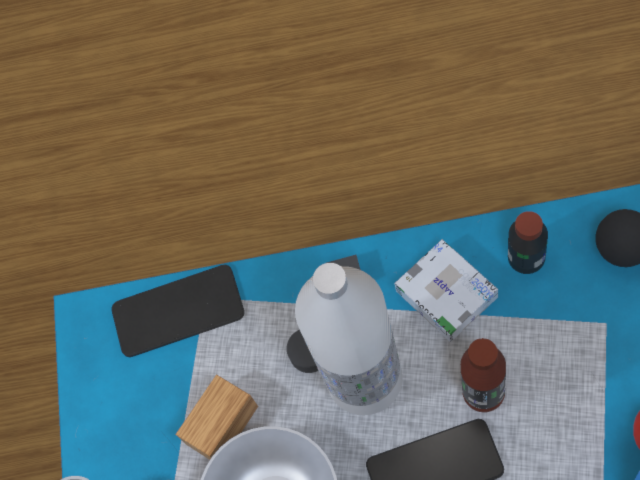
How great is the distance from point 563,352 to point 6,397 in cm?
129.8

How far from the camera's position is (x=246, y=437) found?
1.245 meters

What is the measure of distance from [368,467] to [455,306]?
208 mm

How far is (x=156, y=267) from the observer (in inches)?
89.48

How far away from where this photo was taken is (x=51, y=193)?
2377 mm

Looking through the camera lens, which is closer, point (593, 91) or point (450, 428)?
point (450, 428)

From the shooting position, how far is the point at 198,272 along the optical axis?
4.534ft

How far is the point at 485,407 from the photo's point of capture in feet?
4.079

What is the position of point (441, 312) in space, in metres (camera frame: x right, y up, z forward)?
(0.139, -0.083, 1.289)

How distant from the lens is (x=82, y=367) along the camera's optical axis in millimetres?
1352

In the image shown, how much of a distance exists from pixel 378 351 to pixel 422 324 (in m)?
0.209

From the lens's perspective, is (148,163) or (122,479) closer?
(122,479)

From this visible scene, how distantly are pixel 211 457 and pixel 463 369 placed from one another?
0.297m

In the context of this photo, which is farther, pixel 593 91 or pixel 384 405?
pixel 593 91

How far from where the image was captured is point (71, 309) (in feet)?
4.546

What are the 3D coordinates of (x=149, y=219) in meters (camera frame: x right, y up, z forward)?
(-0.352, 0.042, 2.319)

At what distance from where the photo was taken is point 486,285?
1.294 meters
